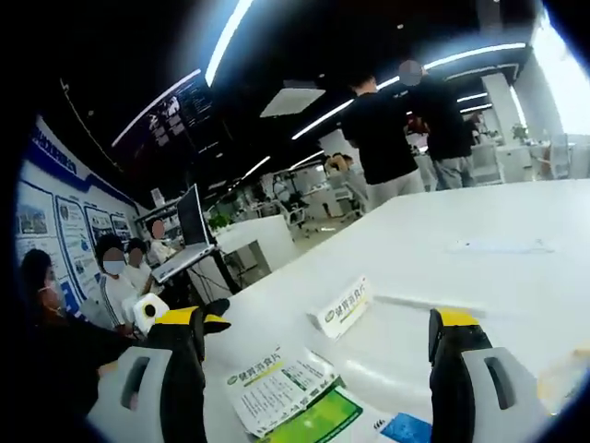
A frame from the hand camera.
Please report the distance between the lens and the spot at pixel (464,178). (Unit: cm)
113.8
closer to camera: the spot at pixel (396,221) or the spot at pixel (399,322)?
spot at pixel (399,322)
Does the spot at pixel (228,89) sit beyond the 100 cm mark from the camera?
Yep.
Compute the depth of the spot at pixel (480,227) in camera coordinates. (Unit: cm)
39.0
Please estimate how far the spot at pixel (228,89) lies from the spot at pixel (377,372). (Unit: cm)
318.9
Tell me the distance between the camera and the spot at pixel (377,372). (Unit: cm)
18.3
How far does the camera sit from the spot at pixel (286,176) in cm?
488.1
